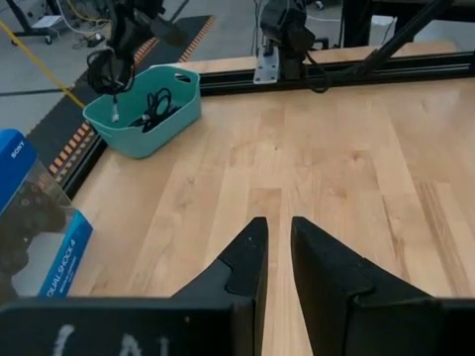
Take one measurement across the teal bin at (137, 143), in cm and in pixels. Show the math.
Actual span ≈ 21.5 cm
Edge pixels: (104, 139), (199, 76)
Span in the image = √((199 − 104)² + (139 − 76)²) = 114 px
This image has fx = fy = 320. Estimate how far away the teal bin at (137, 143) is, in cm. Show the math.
Distance = focal length × actual span ÷ span in the image = 320 × 21.5 ÷ 114 = 60.4 cm
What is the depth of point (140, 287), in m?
0.397
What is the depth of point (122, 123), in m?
0.644
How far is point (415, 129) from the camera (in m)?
0.531
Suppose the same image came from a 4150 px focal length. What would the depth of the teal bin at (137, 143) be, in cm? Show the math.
Distance = focal length × actual span ÷ span in the image = 4150 × 21.5 ÷ 114 = 782.7 cm
